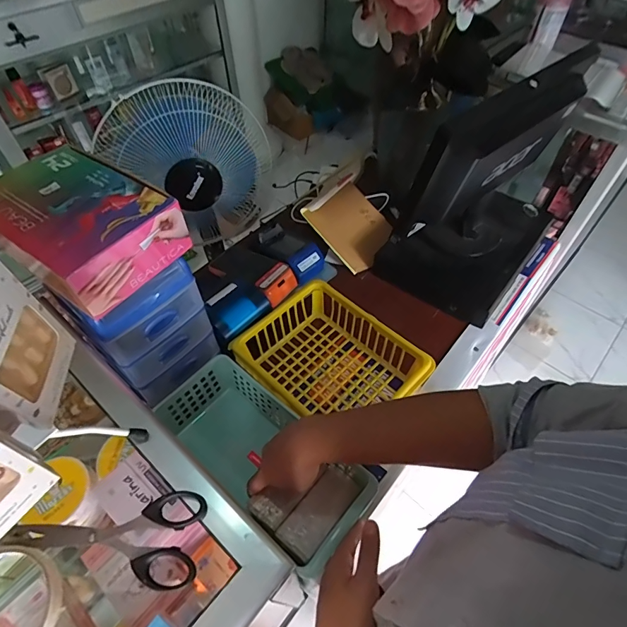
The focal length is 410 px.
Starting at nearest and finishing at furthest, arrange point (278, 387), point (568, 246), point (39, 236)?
point (39, 236) < point (278, 387) < point (568, 246)

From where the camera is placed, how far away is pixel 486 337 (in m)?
0.71

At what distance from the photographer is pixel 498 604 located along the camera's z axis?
0.21 meters

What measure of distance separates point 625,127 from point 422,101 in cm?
34.3

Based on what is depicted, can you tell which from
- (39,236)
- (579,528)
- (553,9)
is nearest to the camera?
(579,528)

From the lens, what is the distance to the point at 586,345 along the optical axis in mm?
1555

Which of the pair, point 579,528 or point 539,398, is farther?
point 539,398

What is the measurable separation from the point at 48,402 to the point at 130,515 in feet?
0.52

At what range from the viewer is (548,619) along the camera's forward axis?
0.625 feet

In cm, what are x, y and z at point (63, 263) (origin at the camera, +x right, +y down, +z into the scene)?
(-23.3, -4.6, 37.8)

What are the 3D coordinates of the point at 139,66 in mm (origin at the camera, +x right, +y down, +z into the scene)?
(-683, -969, 1592)

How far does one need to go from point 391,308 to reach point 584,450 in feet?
1.88

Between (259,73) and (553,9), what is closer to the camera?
(553,9)

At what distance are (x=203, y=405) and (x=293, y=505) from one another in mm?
208

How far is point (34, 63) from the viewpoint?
4.405 ft

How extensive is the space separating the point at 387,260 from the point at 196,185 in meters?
0.49

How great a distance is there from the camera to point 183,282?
1.655 feet

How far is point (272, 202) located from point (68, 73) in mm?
1020

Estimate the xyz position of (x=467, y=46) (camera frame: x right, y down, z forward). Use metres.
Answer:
(0.278, -0.482, 0.730)

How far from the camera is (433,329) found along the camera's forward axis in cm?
78.1

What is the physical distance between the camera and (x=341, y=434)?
0.42 m

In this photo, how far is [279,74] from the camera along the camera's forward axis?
7.850ft

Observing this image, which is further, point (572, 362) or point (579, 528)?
point (572, 362)
